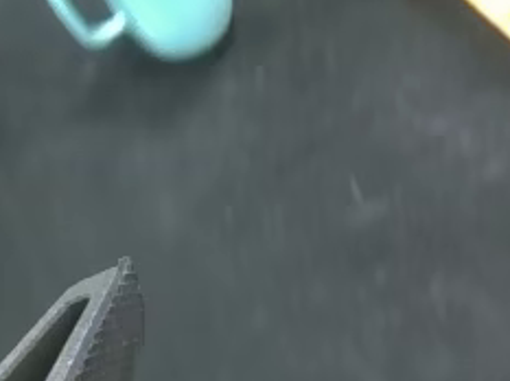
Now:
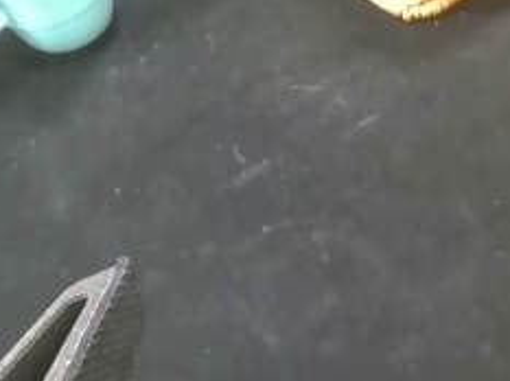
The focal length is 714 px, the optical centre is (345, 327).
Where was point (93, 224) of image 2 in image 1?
[202, 249]
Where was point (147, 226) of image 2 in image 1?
[258, 257]
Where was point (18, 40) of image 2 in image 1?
[134, 45]
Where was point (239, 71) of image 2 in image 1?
[360, 97]
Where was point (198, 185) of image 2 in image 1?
[311, 218]
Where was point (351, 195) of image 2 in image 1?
[472, 248]
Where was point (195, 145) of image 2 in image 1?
[311, 174]
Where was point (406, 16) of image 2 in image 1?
out of view
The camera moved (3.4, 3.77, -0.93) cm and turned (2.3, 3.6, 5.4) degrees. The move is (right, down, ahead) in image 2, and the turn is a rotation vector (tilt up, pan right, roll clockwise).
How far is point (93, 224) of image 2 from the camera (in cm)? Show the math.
Same point in image 1: (202, 249)
Lens distortion: small
Corrected for the turn = (202, 249) rotated by (-2.3, -3.6, -5.4) degrees = (150, 293)
Shift in y = 293 - 224 = 69 px
Pixels from centre = 293 - 327 = -34 px
Depth = (focal length * move down - pixels from centre * move ahead) / shift = (714 * 3.77 - (-34) * (-0.93)) / 69 = (2691.78 - 31.62) / 69 = 2660.16 / 69 = 38.6 cm
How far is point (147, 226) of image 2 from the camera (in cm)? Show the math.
Same point in image 1: (258, 257)
Lens distortion: small
Corrected for the turn = (258, 257) rotated by (-2.3, -3.6, -5.4) degrees = (208, 296)
Shift in y = 296 - 226 = 70 px
Pixels from centre = 296 - 327 = -31 px
Depth = (focal length * move down - pixels from centre * move ahead) / shift = (714 * 3.77 - (-31) * (-0.93)) / 70 = (2691.78 - 28.83) / 70 = 2662.95 / 70 = 38.0 cm
